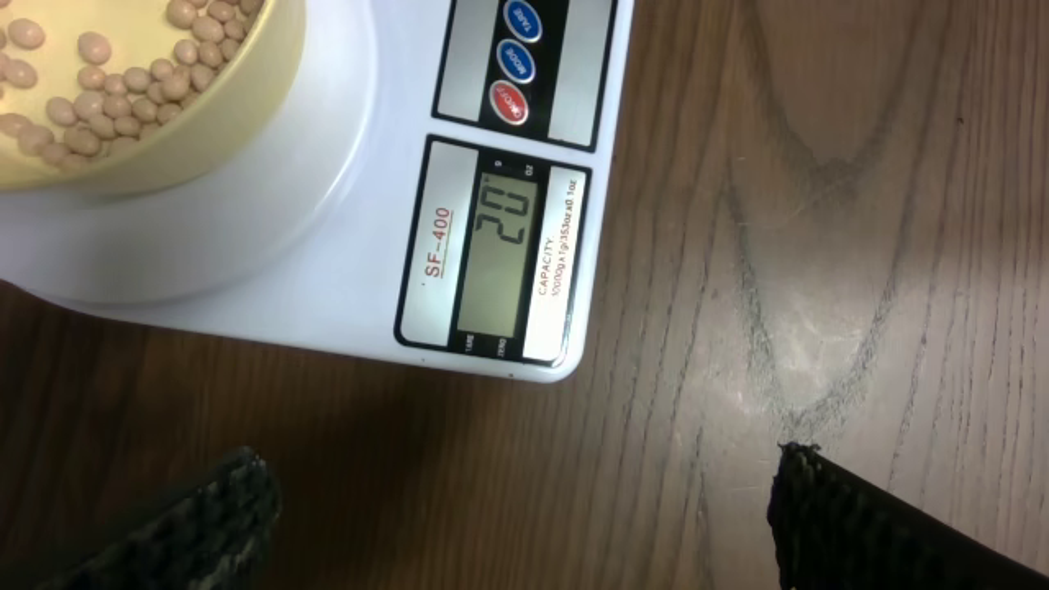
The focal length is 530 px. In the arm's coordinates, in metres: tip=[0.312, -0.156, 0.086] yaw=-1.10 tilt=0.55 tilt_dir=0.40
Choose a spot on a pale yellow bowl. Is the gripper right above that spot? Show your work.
Pale yellow bowl: pixel (202, 138)
Spot straight below the gripper: (513, 414)
Error right in the image ~ -0.072 m
Error up in the image ~ 0.070 m
Image right, in the arm's axes = (cos(yaw), sin(yaw)) = (cos(-1.10), sin(-1.10)) = (0.454, -0.891)
Image up, in the arm's axes = (-sin(yaw), cos(yaw)) = (0.891, 0.454)
Move = error right * image right + error up * image up = -0.072 * (0.454, -0.891) + 0.070 * (0.891, 0.454) = (0.030, 0.096) m
New position = tip + move = (0.312, -0.156) + (0.030, 0.096) = (0.342, -0.060) m
Distance to move = sqrt(0.030**2 + 0.096**2) = 0.101 m
Lined up (within 0.02 m)? 0.101 >= 0.02, so no
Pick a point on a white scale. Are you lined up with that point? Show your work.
White scale: pixel (420, 171)
Spot straight below the gripper: (513, 414)
Error right in the image ~ -0.030 m
Error up in the image ~ 0.079 m
Image right, in the arm's axes = (cos(yaw), sin(yaw)) = (cos(-1.10), sin(-1.10)) = (0.454, -0.891)
Image up, in the arm's axes = (-sin(yaw), cos(yaw)) = (0.891, 0.454)
Move = error right * image right + error up * image up = -0.030 * (0.454, -0.891) + 0.079 * (0.891, 0.454) = (0.057, 0.063) m
New position = tip + move = (0.312, -0.156) + (0.057, 0.063) = (0.369, -0.093) m
Distance to move = sqrt(0.057**2 + 0.063**2) = 0.085 m
Lined up (within 0.02 m)? 0.085 >= 0.02, so no
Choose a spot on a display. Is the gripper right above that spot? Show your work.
Display: pixel (504, 215)
Spot straight below the gripper: (513, 414)
Error right in the image ~ -0.004 m
Error up in the image ~ 0.067 m
Image right, in the arm's axes = (cos(yaw), sin(yaw)) = (cos(-1.10), sin(-1.10)) = (0.454, -0.891)
Image up, in the arm's axes = (-sin(yaw), cos(yaw)) = (0.891, 0.454)
Move = error right * image right + error up * image up = -0.004 * (0.454, -0.891) + 0.067 * (0.891, 0.454) = (0.058, 0.034) m
New position = tip + move = (0.312, -0.156) + (0.058, 0.034) = (0.370, -0.122) m
Distance to move = sqrt(0.058**2 + 0.034**2) = 0.067 m
Lined up (within 0.02 m)? 0.067 >= 0.02, so no
